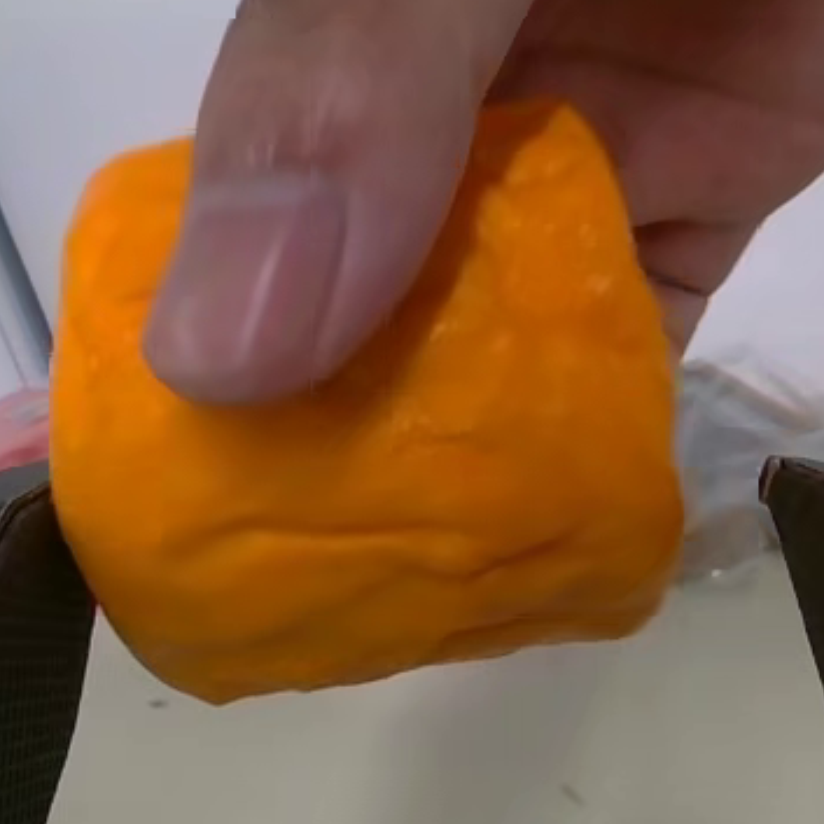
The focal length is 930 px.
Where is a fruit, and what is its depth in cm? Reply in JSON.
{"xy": [358, 454], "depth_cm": 7.7}
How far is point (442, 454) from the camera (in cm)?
7.8
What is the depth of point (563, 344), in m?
0.080
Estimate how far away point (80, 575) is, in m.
0.089
